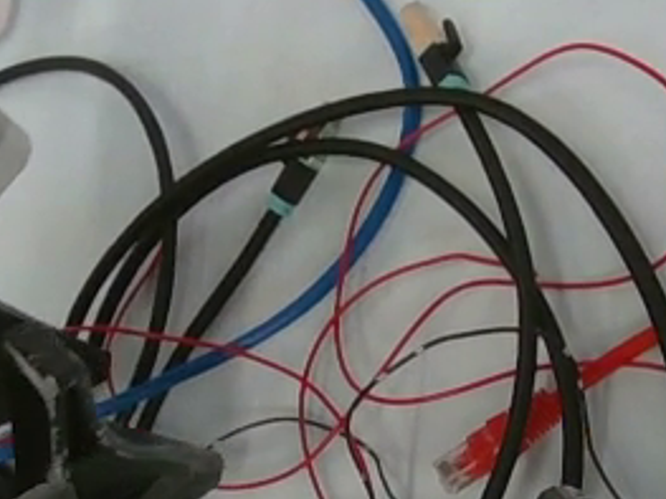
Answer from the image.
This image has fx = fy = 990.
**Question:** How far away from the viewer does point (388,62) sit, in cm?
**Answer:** 37.7

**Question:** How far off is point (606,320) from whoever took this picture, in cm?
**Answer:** 31.5

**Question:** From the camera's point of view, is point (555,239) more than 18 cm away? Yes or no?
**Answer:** Yes.

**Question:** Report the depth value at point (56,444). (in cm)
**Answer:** 22.8

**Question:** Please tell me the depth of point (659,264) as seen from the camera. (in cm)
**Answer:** 31.0

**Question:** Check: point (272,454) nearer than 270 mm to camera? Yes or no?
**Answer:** No.

